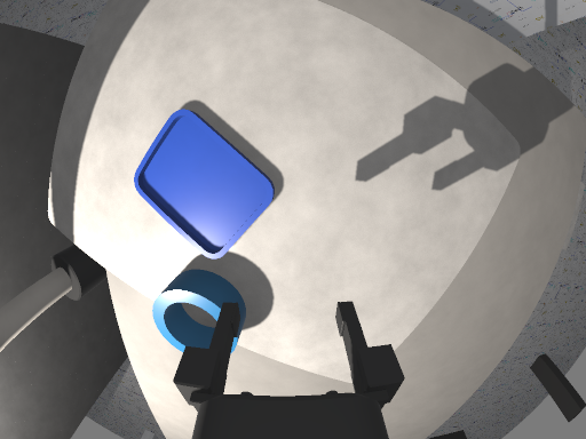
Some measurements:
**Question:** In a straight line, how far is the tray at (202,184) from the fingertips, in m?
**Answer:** 0.160 metres.

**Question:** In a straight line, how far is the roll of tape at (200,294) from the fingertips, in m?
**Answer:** 0.120 metres.

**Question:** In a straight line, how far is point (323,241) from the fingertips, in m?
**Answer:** 0.113 metres.

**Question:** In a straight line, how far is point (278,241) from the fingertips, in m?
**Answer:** 0.111 metres.

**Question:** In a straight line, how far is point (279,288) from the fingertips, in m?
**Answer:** 0.123 metres.

